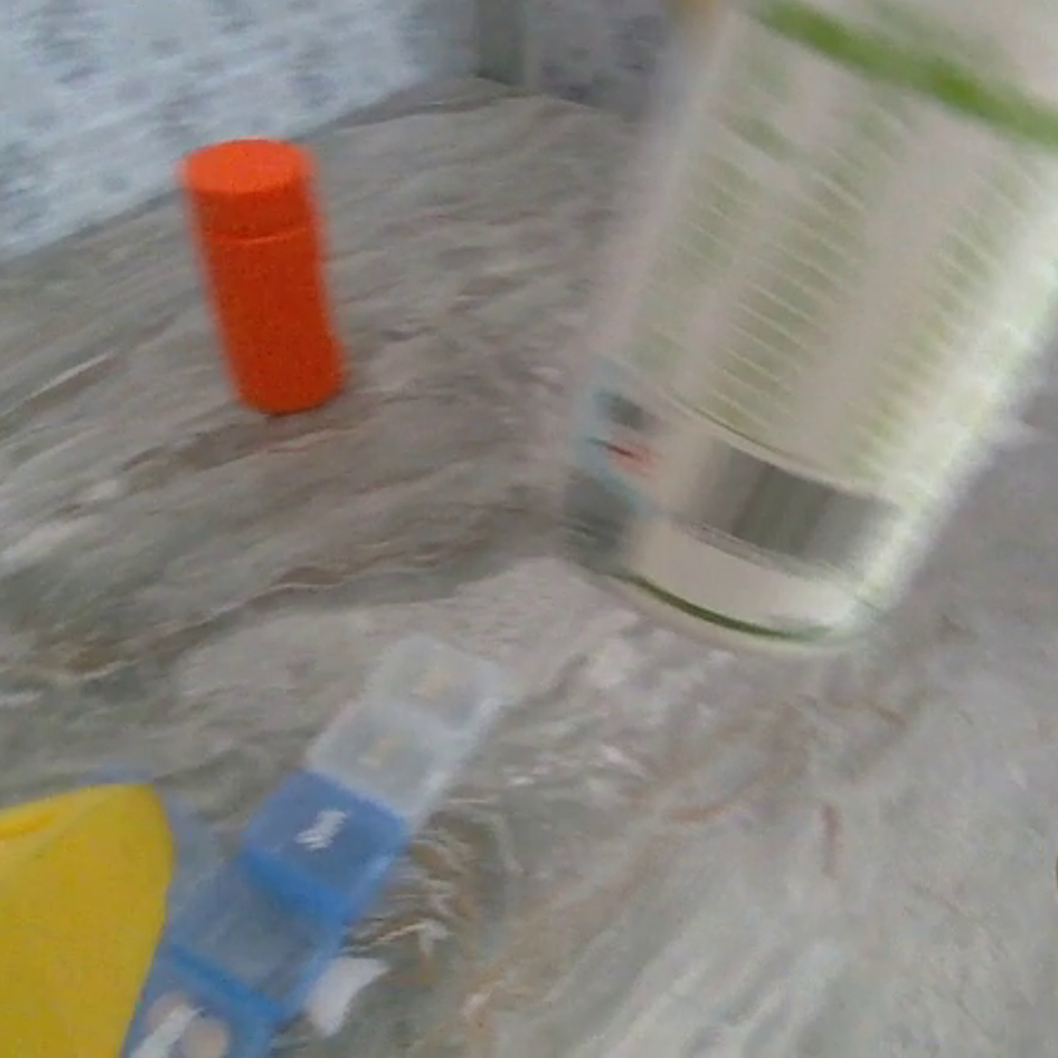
deeper of the orange bottle at (249, 195) and the white bottle at (929, 117) = orange bottle
width of the orange bottle at (249, 195) (centimeters) = 4.8
length (the orange bottle at (249, 195)) (centimeters) = 11.6
